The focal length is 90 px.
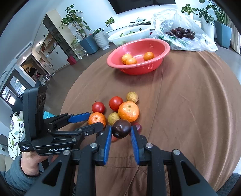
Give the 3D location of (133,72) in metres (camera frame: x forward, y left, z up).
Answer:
(0.225, -0.032, 0.083)

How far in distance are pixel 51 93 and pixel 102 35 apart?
7.019 feet

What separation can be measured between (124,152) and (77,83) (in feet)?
1.244

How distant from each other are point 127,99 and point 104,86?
0.121 m

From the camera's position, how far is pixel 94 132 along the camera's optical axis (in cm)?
16.0

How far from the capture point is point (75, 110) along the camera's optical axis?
282 mm

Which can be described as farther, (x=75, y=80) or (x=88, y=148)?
(x=75, y=80)

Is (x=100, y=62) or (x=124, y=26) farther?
(x=124, y=26)

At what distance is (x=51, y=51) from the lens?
2.535 m

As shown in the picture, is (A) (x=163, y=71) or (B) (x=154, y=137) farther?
(A) (x=163, y=71)

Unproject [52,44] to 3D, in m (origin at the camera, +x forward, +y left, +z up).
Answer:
(2.219, 2.621, 2.304)

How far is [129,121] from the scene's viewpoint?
165 millimetres

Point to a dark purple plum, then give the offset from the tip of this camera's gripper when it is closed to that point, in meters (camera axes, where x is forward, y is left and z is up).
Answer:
(121, 130), offset (-0.017, 0.000, 0.004)

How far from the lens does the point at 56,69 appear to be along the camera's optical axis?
11.372 feet

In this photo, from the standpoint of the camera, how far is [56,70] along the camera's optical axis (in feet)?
11.766

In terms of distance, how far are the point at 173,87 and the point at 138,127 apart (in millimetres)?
122

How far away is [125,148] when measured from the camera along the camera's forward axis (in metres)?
0.155

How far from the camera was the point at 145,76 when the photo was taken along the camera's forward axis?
0.787 feet
